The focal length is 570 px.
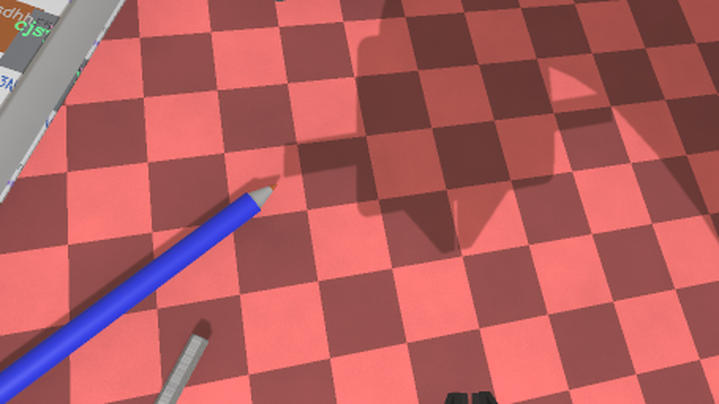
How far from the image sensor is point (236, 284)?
0.23 m

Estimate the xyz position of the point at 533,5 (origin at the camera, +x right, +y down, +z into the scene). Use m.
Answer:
(0.091, -0.103, 0.289)

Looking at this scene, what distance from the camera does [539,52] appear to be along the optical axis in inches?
11.01

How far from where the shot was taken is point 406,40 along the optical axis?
27.7cm

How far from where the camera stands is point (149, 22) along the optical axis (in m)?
0.27

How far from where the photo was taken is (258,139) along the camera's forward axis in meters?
0.25

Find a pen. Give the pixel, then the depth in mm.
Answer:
(103,313), 217 mm

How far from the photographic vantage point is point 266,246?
23.8cm

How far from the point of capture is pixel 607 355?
0.761 feet

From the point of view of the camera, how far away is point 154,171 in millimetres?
246
